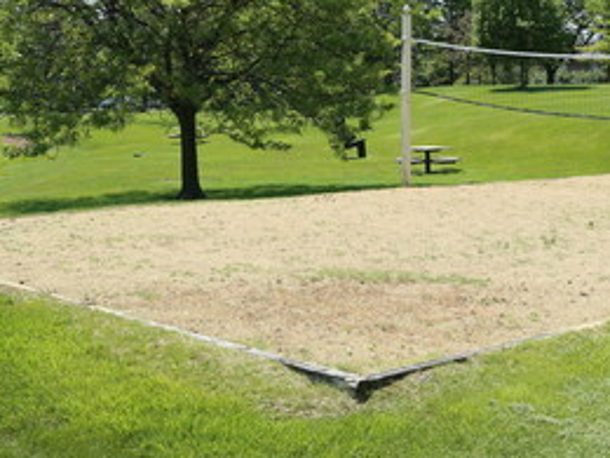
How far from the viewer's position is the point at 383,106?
19.1 meters

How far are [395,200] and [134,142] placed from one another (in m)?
24.2

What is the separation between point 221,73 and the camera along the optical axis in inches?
729

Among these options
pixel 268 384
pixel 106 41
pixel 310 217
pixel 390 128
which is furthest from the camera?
pixel 390 128

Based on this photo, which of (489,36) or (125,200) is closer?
(125,200)

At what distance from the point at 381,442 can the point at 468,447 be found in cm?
38

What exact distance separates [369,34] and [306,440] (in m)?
15.0

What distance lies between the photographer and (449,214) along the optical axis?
1256cm

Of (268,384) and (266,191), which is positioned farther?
(266,191)

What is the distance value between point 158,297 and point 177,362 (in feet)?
6.21

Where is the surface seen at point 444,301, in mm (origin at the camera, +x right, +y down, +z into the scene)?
(1007, 526, 7033)

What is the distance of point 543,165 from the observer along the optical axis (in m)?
24.9

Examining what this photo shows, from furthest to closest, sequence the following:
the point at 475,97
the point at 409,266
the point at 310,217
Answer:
1. the point at 475,97
2. the point at 310,217
3. the point at 409,266

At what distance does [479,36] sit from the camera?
4971 centimetres

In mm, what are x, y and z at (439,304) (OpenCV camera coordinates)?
(963, 536, 6958)

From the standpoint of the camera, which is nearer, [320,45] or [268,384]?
[268,384]

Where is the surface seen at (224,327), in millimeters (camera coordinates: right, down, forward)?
(-481, 601, 6342)

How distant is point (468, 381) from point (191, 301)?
270cm

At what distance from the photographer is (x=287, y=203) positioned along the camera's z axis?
47.8 feet

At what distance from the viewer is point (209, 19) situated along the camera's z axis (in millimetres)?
18172

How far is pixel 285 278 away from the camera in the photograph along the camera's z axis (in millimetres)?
8078

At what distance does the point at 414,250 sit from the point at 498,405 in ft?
16.0

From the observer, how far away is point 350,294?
7.35 m
